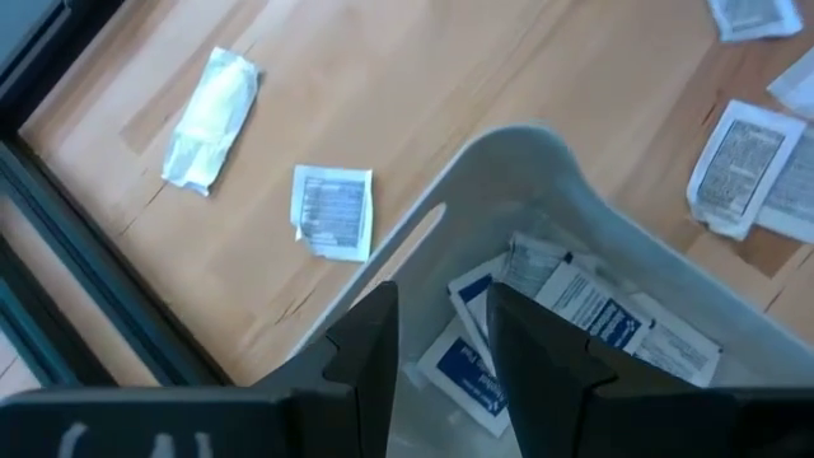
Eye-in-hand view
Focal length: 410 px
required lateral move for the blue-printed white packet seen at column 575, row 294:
Right
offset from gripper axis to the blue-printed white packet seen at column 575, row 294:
2.7in right, 1.5in down
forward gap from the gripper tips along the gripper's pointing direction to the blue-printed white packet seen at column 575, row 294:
3.0in
